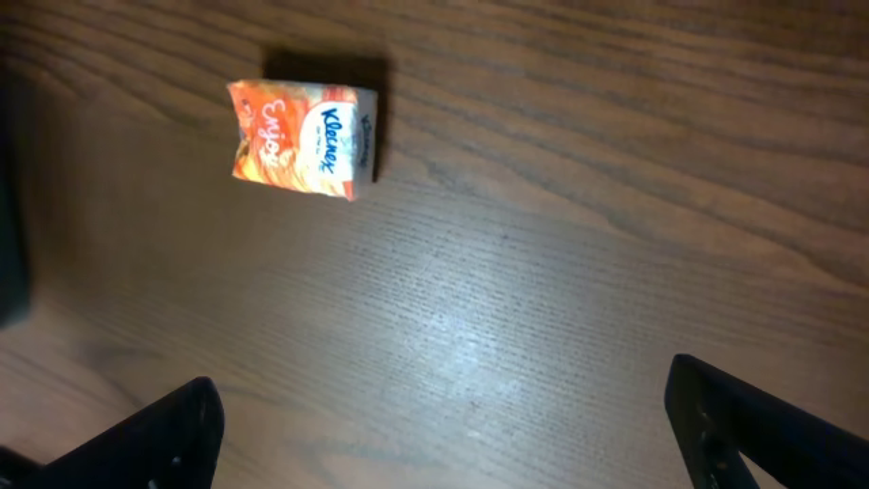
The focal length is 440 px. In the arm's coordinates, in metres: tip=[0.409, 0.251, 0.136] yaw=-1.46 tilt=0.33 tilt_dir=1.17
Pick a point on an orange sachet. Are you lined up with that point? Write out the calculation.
Orange sachet: pixel (306, 121)
Where the gripper would land: (511, 239)
Offset right in the image ≈ -0.092 m
Offset up in the image ≈ 0.059 m
Image right, in the arm's axes = (cos(yaw), sin(yaw)) = (cos(-1.46), sin(-1.46)) = (0.111, -0.994)
Image up, in the arm's axes = (-sin(yaw), cos(yaw)) = (0.994, 0.111)
Move = offset right × image right + offset up × image up = -0.092 × (0.111, -0.994) + 0.059 × (0.994, 0.111) = (0.048, 0.098) m
New position = tip + move = (0.409, 0.251) + (0.048, 0.098) = (0.457, 0.349) m
Distance to move = √(0.048² + 0.098²) = 0.109 m
Lined up (within 0.02 m)? 0.109 ≥ 0.02, so no
